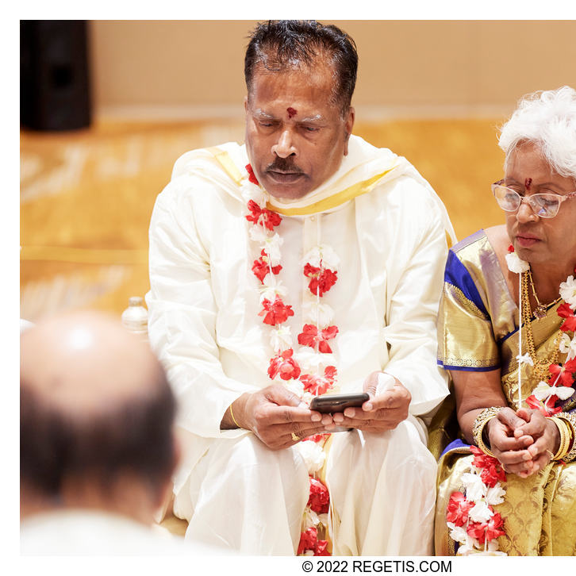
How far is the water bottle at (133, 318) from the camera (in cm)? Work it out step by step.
Edges: (137, 296), (137, 335)
True size ≈ 16.0 cm
Size in the image = 335 − 296 = 39 px
Focal length ≈ 1000 px
Distance from the camera = focal length × true size ÷ size in the image = 1000 × 16.0 ÷ 39 = 410.3 cm
